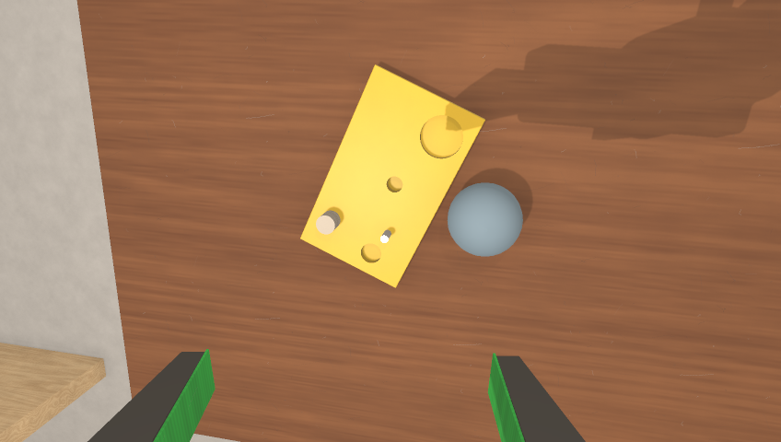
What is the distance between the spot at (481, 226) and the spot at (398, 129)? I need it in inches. 4.0 in
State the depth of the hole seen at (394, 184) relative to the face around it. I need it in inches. 0.3 in
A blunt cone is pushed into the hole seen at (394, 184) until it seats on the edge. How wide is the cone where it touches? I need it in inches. 0.5 in
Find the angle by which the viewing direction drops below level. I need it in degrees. 71°
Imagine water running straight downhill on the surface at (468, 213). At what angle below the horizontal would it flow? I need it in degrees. 36°
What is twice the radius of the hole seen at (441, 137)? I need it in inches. 1.3 in
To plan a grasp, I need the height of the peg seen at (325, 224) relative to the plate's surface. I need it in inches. 0.6 in
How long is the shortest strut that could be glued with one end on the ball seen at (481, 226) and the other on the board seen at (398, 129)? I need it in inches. 0.4 in
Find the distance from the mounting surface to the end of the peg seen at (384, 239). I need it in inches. 0.6 in
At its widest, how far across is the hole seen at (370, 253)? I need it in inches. 0.7 in
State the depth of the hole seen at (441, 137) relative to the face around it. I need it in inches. 0.2 in
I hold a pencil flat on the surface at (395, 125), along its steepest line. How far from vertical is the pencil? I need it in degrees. 90°
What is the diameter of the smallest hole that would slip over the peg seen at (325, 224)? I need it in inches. 0.6 in
